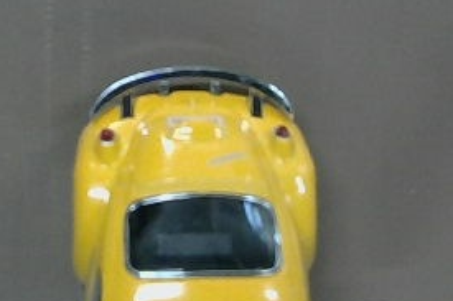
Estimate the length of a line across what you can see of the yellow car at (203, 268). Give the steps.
Actual size ≈ 4.5 cm
Edge pixels: (74, 268), (310, 268)
Apparent size = 310 - 74 = 236 px
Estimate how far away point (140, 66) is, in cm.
16.4
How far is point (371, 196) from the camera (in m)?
0.167
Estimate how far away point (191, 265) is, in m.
0.132
